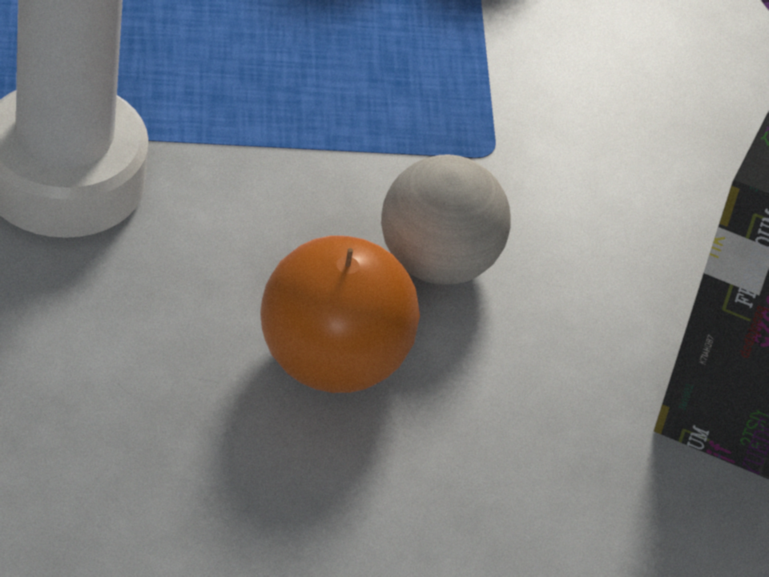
[INFO] the ball @ (445, 219) depth value: 123 centimetres
[INFO] distance the surface at (718, 195) to the ball @ (445, 219): 18 centimetres
[INFO] the surface at (757, 445) depth (from camera): 120 centimetres
[INFO] camera range to the surface at (408, 458): 120 centimetres
[INFO] Distance (the surface at (70, 189), the surface at (411, 201)): 16 centimetres
[INFO] the surface at (483, 227) distance from viewpoint: 123 centimetres
